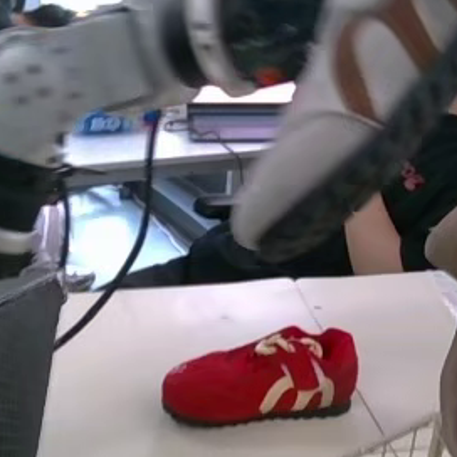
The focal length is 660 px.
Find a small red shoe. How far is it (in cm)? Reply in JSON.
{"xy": [294, 373], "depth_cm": 51.0}
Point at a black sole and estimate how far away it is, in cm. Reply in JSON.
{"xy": [336, 409], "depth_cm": 54.4}
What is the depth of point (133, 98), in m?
0.34
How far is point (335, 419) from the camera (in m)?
0.54
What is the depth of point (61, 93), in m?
0.33
